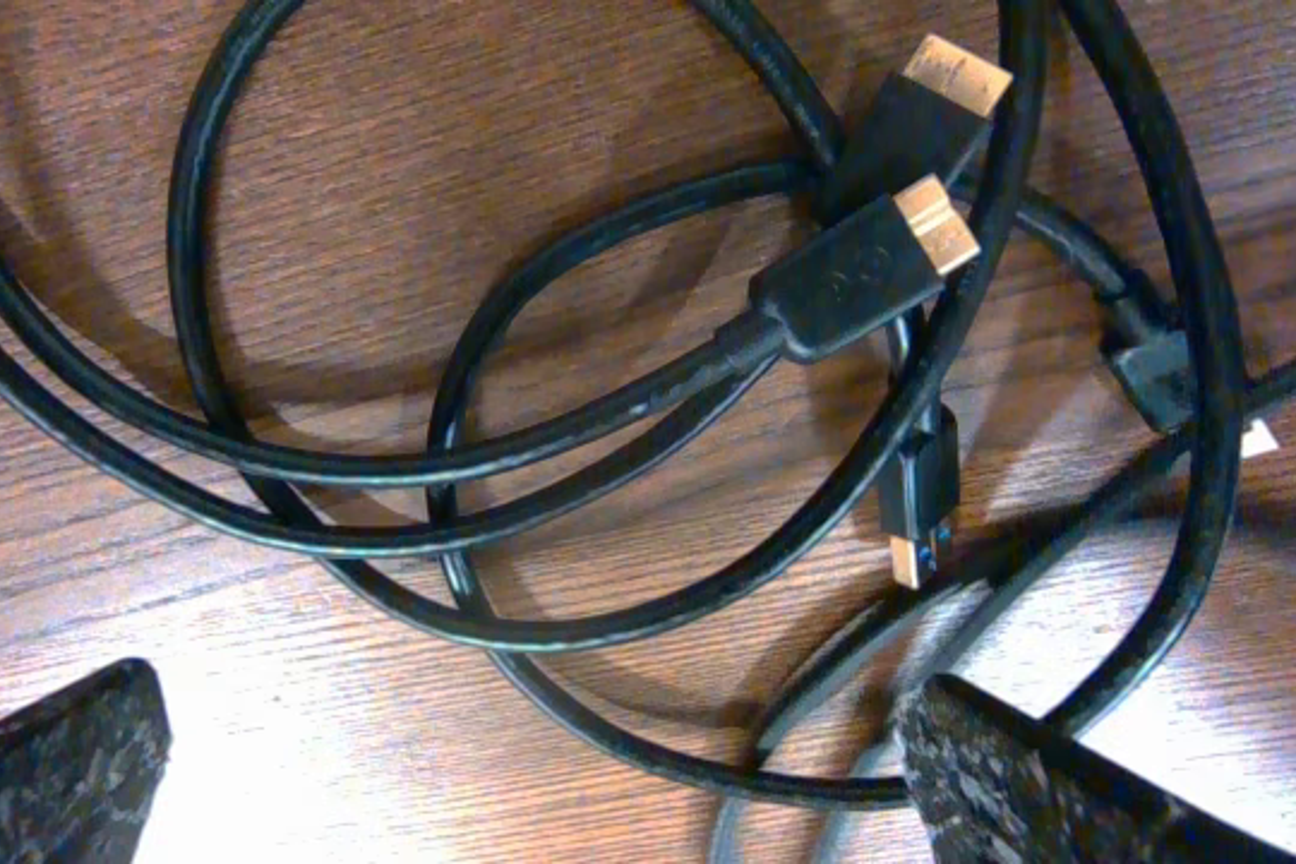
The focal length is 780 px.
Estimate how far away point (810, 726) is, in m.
0.159
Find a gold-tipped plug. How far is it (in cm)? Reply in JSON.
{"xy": [949, 70], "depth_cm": 10.1}
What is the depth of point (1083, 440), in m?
0.139
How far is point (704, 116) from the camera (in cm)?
12.4
